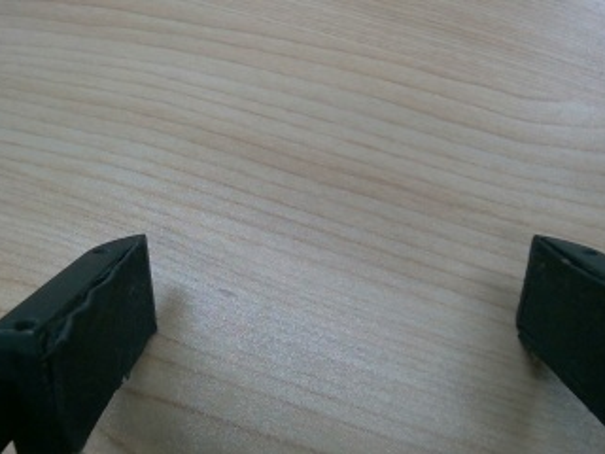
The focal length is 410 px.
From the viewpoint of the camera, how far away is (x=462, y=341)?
0.312ft

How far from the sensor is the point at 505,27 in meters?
0.147

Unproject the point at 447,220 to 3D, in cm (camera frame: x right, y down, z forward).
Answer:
(3.9, -0.2, 11.0)

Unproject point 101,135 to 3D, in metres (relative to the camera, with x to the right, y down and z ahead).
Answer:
(-0.061, -0.028, 0.123)

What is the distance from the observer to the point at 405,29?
146mm

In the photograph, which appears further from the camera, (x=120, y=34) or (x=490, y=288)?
(x=120, y=34)

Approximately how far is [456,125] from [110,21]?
0.417 feet

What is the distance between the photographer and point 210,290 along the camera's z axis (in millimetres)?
101

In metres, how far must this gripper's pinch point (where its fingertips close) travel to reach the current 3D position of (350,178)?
0.021

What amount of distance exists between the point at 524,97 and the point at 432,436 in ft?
0.347

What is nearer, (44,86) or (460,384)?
(460,384)

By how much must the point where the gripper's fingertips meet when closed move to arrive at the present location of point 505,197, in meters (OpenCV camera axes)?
(0.048, -0.015, 0.001)

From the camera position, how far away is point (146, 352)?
0.093m

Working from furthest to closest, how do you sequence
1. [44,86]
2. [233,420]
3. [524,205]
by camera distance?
[44,86], [524,205], [233,420]

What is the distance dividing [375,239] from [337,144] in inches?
1.27

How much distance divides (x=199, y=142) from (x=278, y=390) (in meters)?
0.074

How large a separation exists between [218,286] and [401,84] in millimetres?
87

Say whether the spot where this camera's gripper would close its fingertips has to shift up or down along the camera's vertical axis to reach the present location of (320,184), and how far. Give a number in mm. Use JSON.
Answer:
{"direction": "up", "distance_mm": 18}

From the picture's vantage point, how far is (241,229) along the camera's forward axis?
0.356 ft

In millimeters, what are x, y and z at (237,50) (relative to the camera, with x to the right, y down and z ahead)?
(-23, -61, 141)

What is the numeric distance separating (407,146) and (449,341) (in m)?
0.057

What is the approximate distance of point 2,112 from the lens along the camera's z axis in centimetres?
12.8

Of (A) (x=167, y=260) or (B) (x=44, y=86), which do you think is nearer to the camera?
(A) (x=167, y=260)

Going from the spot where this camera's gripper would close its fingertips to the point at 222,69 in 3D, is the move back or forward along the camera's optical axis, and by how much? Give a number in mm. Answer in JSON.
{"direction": "forward", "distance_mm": 24}

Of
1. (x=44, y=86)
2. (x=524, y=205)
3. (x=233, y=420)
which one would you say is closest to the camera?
(x=233, y=420)

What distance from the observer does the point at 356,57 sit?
13.9 cm

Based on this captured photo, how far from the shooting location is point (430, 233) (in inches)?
4.26
